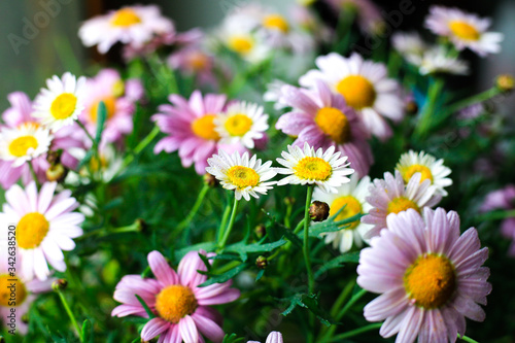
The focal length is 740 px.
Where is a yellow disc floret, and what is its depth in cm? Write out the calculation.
Pixel: (431, 281)
Edge pixels: (419, 306), (441, 255)
Size in the image = √((441 - 419)² + (306 - 255)²) = 56 px
Actual size ≈ 1.5 cm
Depth = focal length × actual size / size in the image = 740 × 1.5 / 56 = 19.8 cm
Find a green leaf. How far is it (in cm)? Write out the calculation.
Pixel: (225, 275)
Edge pixels: (199, 286), (248, 265)
Size in the image = √((248 - 199)² + (286 - 265)²) = 53 px
Actual size ≈ 1.6 cm
Depth = focal length × actual size / size in the image = 740 × 1.6 / 53 = 22.3 cm
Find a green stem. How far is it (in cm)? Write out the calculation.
Pixel: (307, 240)
Edge pixels: (308, 185), (310, 293)
Size in the image = √((310 - 308)² + (293 - 185)²) = 108 px
Actual size ≈ 3.2 cm
Depth = focal length × actual size / size in the image = 740 × 3.2 / 108 = 21.9 cm
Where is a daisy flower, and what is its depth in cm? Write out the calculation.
Pixel: (361, 89)
Edge pixels: (317, 58), (402, 117)
Size in the image = √((402 - 317)² + (117 - 58)²) = 103 px
Actual size ≈ 3.9 cm
Depth = focal length × actual size / size in the image = 740 × 3.9 / 103 = 28.0 cm
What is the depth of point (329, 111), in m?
0.244
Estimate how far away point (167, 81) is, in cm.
33.8
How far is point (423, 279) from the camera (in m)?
0.206
